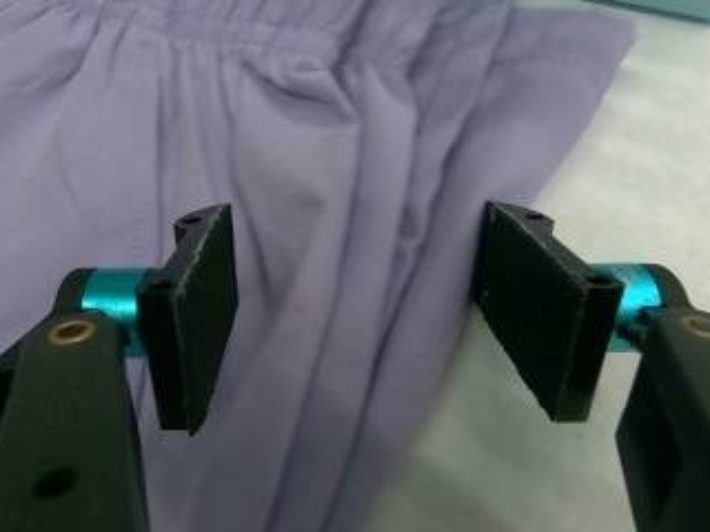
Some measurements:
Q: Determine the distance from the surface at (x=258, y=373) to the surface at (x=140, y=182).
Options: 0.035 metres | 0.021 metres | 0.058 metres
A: 0.058 metres
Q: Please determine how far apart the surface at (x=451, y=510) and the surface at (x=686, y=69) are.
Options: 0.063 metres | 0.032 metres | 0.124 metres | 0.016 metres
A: 0.124 metres
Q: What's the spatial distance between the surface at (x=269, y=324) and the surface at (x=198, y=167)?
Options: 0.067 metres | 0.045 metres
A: 0.045 metres
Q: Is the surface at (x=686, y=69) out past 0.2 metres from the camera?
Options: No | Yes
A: No
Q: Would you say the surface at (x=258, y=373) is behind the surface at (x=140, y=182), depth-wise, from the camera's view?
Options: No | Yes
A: No
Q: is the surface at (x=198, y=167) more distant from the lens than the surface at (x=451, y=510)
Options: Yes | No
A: Yes
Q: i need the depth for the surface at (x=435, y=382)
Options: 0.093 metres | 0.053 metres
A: 0.093 metres
